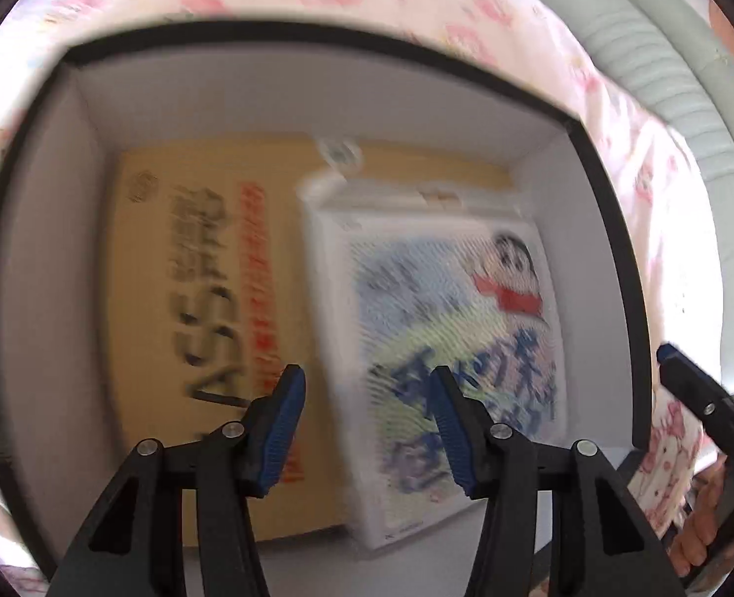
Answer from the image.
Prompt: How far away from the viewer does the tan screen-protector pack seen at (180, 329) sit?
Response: Approximately 12.3 centimeters

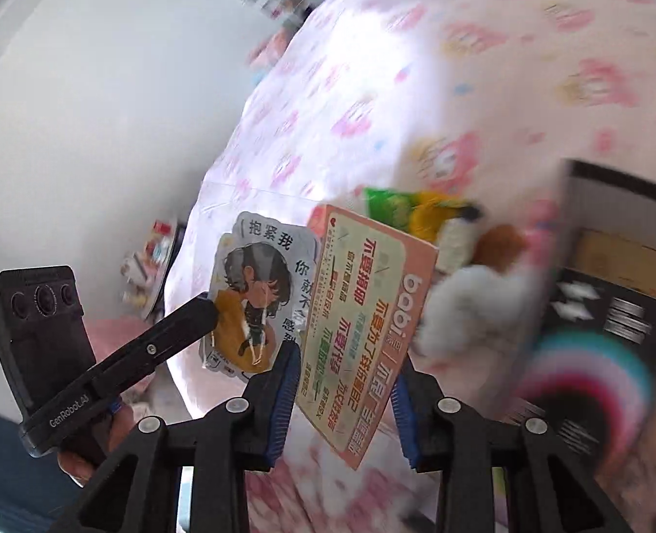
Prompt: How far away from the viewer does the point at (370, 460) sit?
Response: Approximately 25.5 centimeters

